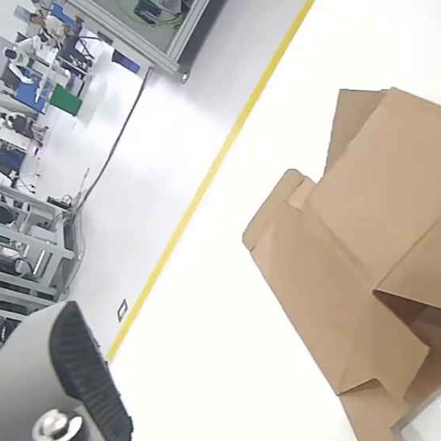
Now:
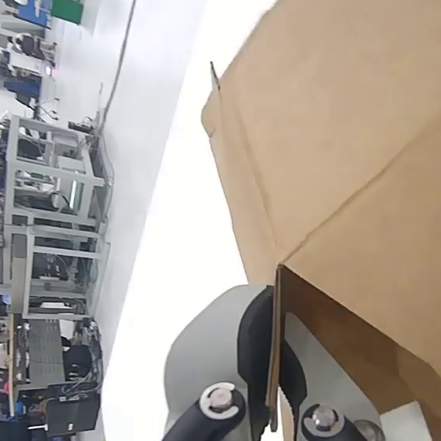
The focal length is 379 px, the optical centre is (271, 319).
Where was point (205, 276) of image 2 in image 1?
[218, 319]
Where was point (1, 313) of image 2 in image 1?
out of view
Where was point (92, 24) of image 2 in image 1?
[88, 118]
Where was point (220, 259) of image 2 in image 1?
[234, 306]
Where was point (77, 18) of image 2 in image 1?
[74, 110]
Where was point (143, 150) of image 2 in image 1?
[120, 231]
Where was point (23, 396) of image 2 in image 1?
out of view
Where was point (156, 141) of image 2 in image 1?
[134, 225]
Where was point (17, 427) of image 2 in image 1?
out of view
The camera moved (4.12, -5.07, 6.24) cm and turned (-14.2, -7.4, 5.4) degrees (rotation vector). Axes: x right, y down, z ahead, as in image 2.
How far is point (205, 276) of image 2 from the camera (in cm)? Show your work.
Match in image 1: (218, 319)
Lens distortion: small
With the camera's turn undone = (218, 319) rotated by (14.2, 7.4, -5.4) degrees = (262, 226)
Parallax in x = 262 - 205 = 57 px
Pixels from centre = 262 - 271 = -9 px
Depth = (focal length * move right - pixels from centre * move ahead) / parallax = (379 * 4.12 - (-9) * 6.24) / 57 = (1561.48 - (-56.16)) / 57 = 1617.64 / 57 = 28.4 cm
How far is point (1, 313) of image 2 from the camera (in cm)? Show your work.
Match in image 1: out of view, so can't triangulate
Estimated depth ≈ 381.8 cm
